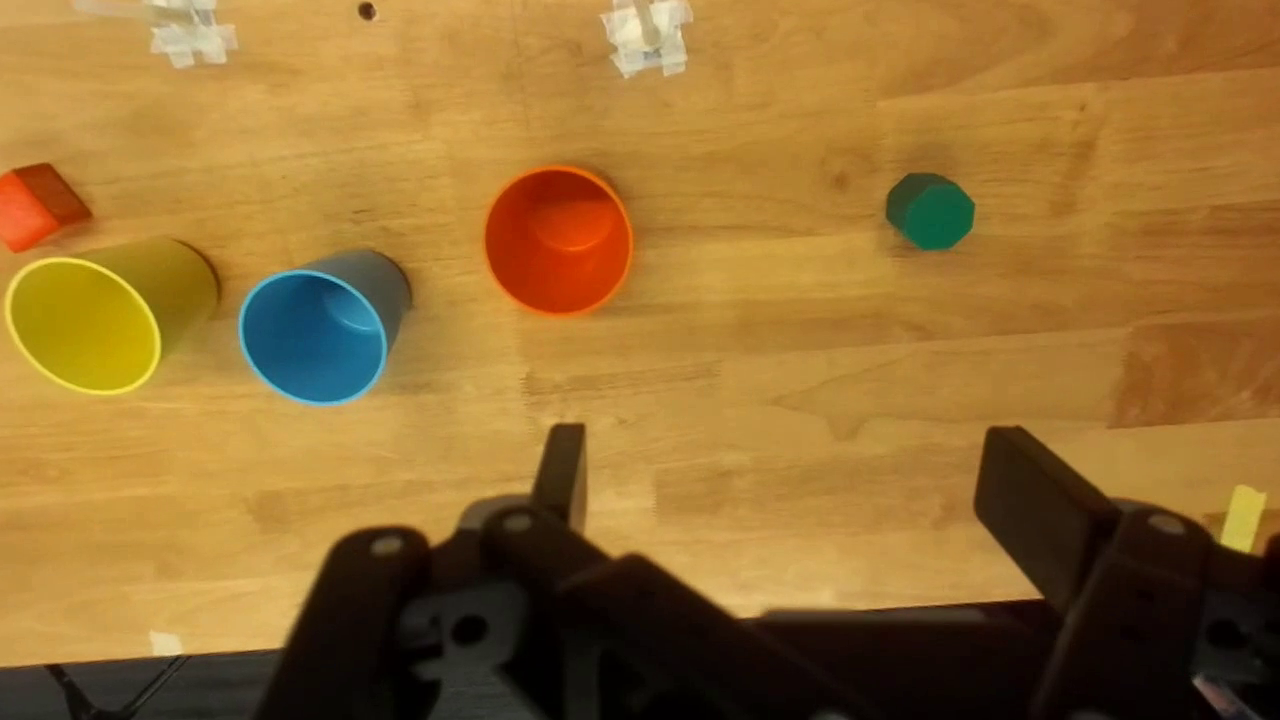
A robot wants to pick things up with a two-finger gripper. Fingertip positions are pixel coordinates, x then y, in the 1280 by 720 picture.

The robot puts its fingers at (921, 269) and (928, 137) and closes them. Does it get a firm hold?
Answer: Yes

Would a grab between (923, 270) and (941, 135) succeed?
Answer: Yes

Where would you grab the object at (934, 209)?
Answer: [[890, 250], [952, 161]]

